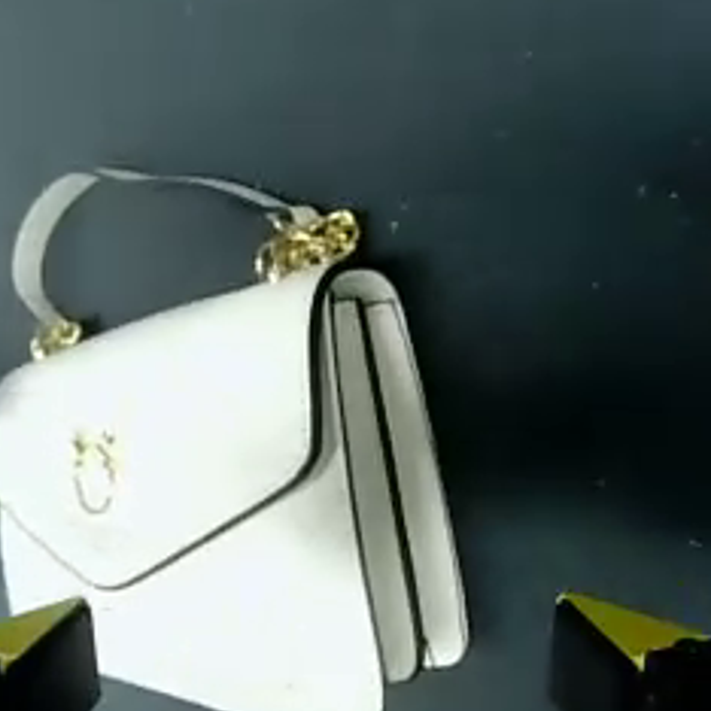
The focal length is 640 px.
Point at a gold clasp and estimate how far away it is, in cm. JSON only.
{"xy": [305, 244], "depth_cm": 20.3}
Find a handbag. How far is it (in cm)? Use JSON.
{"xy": [211, 466], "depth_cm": 17.7}
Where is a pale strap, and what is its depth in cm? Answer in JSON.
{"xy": [28, 250], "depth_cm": 31.7}
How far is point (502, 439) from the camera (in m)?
0.185
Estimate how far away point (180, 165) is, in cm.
25.6
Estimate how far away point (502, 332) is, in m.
0.183
